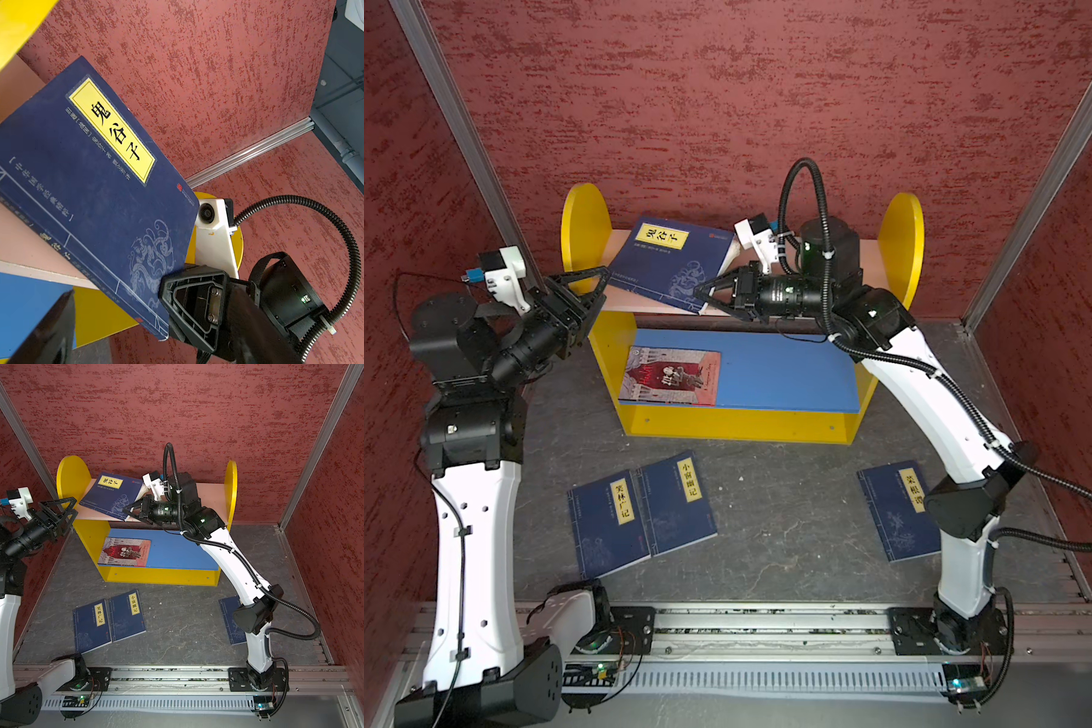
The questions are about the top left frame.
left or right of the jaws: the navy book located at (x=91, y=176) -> I'd say left.
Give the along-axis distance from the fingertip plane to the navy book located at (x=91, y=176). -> I'd say 3.7 in.
